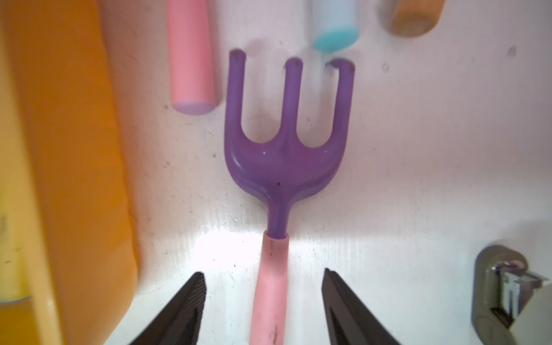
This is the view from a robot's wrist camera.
[request] Need depth of point (293, 234) from the camera.
[reply] 5.5in.
[request] How far is point (314, 302) away from point (423, 149)?
[reply] 5.0in.
[request] What's the range from the camera to point (495, 24)?
[reply] 4.7in.
[request] what depth is point (314, 302) at
[reply] 5.8in.
[request] Next, the distance between point (495, 24) and point (347, 266).
[reply] 6.7in.
